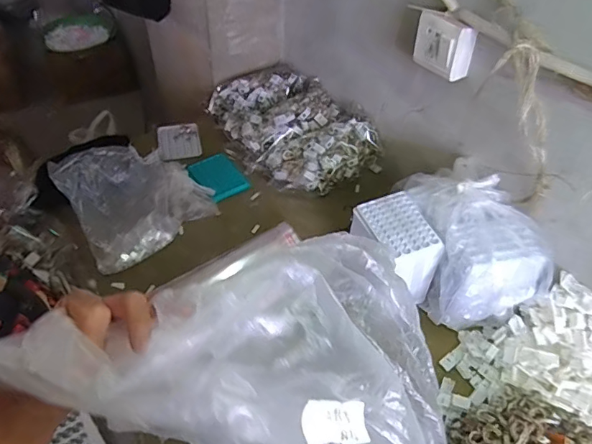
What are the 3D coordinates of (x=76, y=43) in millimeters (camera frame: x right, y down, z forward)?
(-1085, -886, 2399)

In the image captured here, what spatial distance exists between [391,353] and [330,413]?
0.338ft

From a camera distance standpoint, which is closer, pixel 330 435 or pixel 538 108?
pixel 330 435

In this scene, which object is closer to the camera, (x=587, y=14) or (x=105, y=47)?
(x=587, y=14)

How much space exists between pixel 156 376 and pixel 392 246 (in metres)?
0.453

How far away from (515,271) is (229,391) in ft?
1.633

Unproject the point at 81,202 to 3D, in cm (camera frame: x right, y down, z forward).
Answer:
(-35.5, -3.2, 80.4)

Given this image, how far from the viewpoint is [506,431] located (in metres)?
0.570

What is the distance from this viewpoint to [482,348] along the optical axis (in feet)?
2.406

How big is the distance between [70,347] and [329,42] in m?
0.930

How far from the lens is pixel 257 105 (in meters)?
1.121

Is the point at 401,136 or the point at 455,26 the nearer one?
the point at 455,26

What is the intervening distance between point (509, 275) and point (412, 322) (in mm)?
278

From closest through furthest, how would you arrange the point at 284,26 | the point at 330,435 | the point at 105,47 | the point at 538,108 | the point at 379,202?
the point at 330,435 < the point at 538,108 < the point at 379,202 < the point at 284,26 < the point at 105,47

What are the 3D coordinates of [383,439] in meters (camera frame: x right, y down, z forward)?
(0.073, 0.182, 0.393)

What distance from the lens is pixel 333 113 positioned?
3.509 feet

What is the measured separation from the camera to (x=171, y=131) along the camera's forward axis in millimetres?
1137

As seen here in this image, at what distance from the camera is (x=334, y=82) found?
1.109 m

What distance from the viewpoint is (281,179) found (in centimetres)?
96.7

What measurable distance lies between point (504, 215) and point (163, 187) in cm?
59.6

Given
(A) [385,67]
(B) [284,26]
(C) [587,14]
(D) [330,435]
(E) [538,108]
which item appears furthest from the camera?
(B) [284,26]

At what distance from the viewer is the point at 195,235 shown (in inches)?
35.85

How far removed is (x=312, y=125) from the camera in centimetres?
102.2
